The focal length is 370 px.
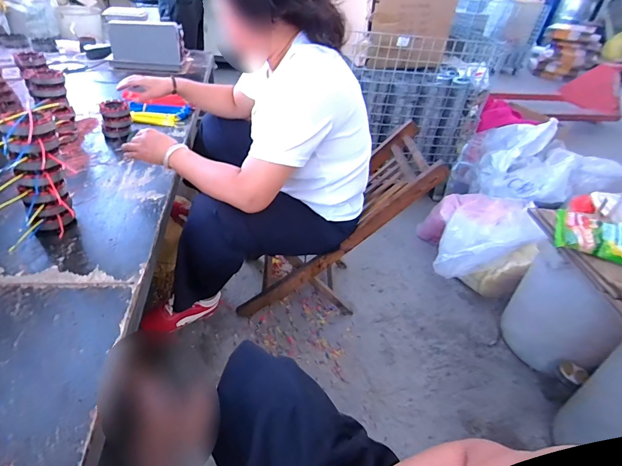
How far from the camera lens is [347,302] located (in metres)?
1.38

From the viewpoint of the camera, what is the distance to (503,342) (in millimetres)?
1316

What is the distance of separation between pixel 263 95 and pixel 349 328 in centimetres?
83.3

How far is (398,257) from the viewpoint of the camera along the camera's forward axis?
1.62 metres

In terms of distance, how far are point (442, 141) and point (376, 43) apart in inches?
22.37

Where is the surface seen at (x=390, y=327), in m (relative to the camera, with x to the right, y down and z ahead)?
(0.282, 0.341, 1.341)

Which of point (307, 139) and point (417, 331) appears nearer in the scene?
point (307, 139)

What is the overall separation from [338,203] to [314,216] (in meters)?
0.07

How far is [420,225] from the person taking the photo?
1718mm

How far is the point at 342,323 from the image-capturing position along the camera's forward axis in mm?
1325

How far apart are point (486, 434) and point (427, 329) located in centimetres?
35.7

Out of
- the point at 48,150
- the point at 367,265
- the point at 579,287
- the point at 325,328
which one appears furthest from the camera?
the point at 367,265

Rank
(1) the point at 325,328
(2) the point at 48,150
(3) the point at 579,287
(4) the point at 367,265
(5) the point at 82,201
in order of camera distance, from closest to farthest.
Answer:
(2) the point at 48,150, (5) the point at 82,201, (3) the point at 579,287, (1) the point at 325,328, (4) the point at 367,265

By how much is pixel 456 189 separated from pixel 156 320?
4.874ft

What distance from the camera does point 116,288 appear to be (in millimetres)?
636

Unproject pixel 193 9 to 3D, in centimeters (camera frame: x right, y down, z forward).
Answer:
(-63.1, -119.2, 190.9)

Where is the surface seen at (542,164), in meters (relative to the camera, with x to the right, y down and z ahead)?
(1.005, -0.299, 1.667)

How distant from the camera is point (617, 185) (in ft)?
5.24

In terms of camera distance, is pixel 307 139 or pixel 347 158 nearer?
pixel 307 139

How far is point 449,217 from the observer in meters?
1.52

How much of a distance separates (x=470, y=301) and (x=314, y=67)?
43.19 inches

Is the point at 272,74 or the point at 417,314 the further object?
the point at 417,314

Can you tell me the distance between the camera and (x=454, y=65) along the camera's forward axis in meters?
1.71
